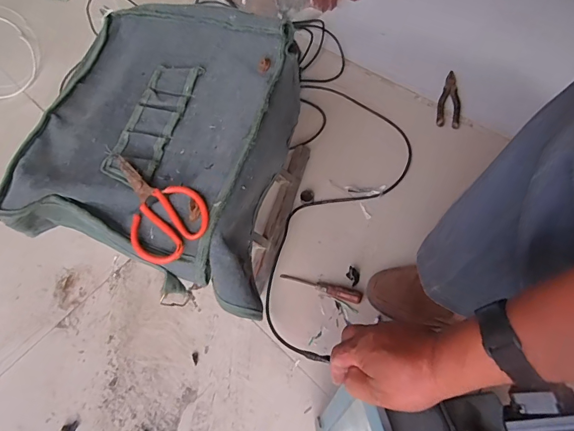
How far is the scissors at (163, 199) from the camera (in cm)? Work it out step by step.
Edge pixels: (119, 156), (174, 261)
True span across the line of sight ≈ 14.2 cm
Span in pixels = √((174 − 119)² + (261 − 156)²) = 119 px
Focal length ≈ 390 px
Depth = focal length × true span / span in pixels = 390 × 14.2 / 119 = 46.5 cm
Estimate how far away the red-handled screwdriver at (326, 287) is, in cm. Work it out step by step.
Edge pixels: (280, 277), (363, 295)
True span across the line of sight ≈ 15.0 cm
Span in pixels = √((363 − 280)² + (295 − 277)²) = 85 px
Depth = focal length × true span / span in pixels = 390 × 15.0 / 85 = 68.8 cm
